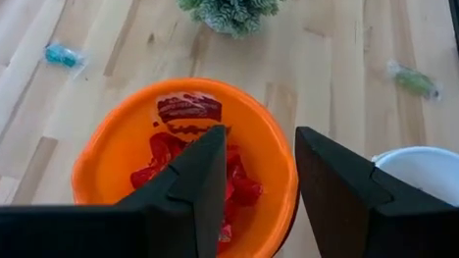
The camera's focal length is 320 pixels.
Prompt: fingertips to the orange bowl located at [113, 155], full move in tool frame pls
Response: 11.4 cm to the left, 9.6 cm down, 13.9 cm forward

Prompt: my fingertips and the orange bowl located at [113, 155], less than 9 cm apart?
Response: no

